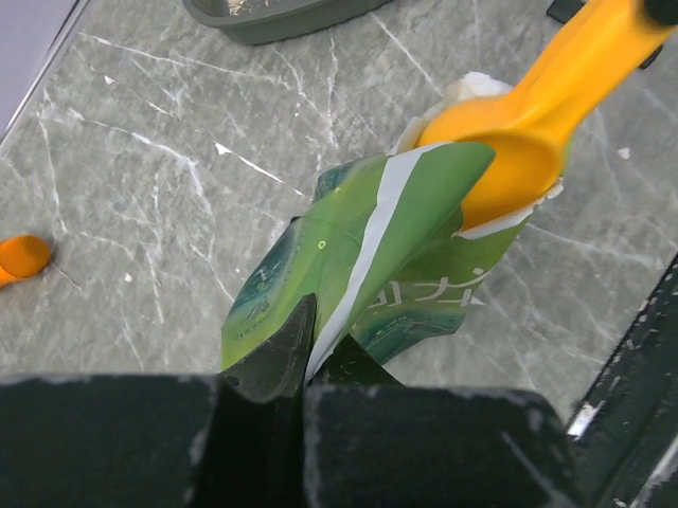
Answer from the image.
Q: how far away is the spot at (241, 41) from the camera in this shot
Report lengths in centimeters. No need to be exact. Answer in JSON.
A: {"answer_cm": 45}
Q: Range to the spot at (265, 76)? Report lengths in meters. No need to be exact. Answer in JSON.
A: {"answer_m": 0.45}
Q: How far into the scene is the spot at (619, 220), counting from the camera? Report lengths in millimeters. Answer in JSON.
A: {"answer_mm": 344}
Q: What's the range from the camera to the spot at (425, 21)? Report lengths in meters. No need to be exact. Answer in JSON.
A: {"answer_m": 0.41}
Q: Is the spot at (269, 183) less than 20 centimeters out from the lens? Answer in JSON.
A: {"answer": false}
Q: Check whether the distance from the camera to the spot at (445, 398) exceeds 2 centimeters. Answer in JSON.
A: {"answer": true}
